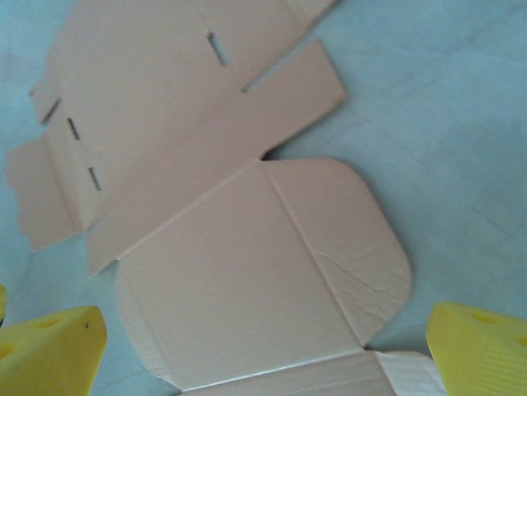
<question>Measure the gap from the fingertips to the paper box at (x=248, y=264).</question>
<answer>Approx. 88 mm</answer>
